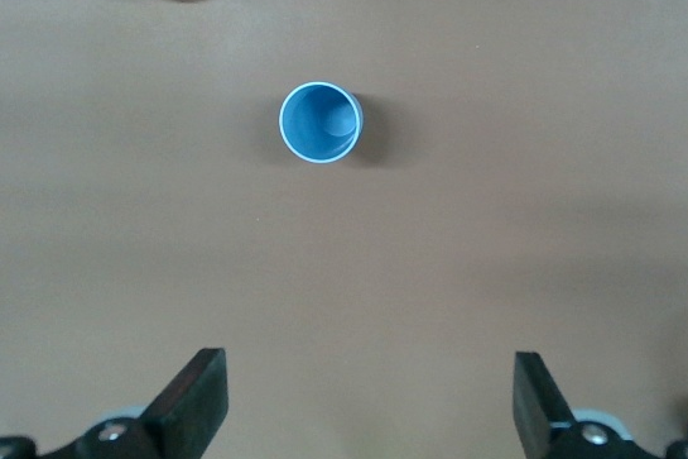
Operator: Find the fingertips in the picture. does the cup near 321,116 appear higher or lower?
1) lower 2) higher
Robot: 2) higher
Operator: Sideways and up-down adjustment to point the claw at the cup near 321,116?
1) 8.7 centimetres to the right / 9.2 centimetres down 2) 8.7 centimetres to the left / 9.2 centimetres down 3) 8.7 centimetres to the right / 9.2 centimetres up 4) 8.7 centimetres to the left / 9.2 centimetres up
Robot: 4) 8.7 centimetres to the left / 9.2 centimetres up
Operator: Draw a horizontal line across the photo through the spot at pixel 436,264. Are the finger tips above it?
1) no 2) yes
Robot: 1) no
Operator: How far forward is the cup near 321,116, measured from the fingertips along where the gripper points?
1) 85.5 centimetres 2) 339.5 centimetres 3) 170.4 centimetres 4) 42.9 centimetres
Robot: 4) 42.9 centimetres
